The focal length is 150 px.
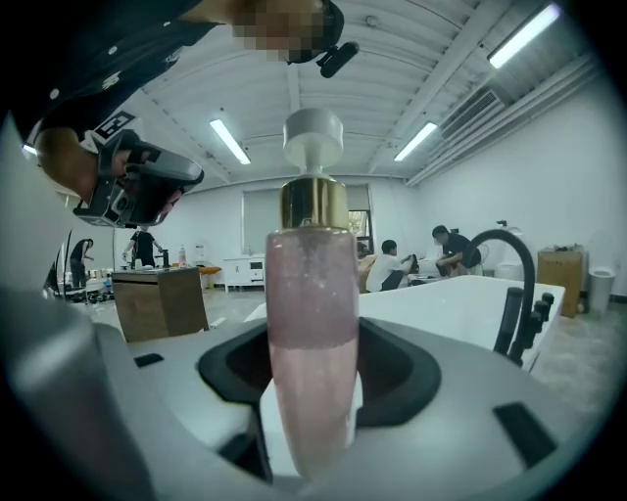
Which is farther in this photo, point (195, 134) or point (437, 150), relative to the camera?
point (437, 150)

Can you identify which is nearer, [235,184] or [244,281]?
[244,281]

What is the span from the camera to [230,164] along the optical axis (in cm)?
286.9

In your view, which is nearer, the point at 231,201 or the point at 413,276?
the point at 413,276

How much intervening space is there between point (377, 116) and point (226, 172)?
135.63 inches

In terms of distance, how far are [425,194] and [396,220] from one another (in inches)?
45.93

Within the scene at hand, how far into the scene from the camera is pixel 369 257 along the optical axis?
2655 millimetres

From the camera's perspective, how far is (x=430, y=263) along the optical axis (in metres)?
2.84

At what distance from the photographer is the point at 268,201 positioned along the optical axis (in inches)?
144.43

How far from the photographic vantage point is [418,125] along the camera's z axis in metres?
1.86

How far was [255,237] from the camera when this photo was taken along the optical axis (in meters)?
3.60

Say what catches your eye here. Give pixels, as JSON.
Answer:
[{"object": "bottle", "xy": [312, 332]}]

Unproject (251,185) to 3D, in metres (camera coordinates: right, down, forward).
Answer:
(-1.722, -1.642, 3.588)

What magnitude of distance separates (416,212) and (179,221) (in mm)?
6855

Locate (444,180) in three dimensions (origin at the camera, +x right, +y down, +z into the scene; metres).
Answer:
(3.058, -1.594, 2.707)

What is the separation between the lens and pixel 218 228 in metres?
3.47

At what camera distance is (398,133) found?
1.96 metres

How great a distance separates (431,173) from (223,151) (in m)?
4.82
